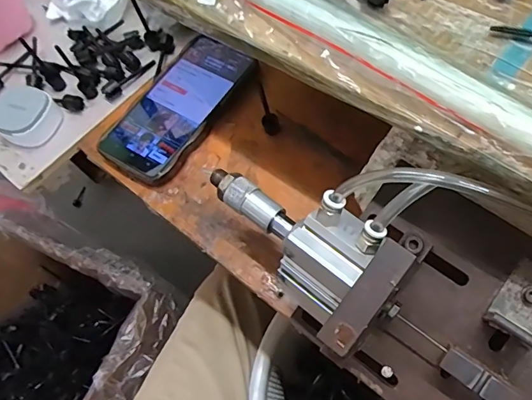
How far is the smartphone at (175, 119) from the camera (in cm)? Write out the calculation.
Edges: (227, 45), (123, 171)
Physical size parallel to the image plane ≈ 15.8 cm
Size in the image = sqrt((227 - 123)^2 + (171 - 45)^2) = 163 px
Focal length ≈ 450 px
Depth = focal length * physical size / size in the image = 450 * 15.8 / 163 = 43.6 cm
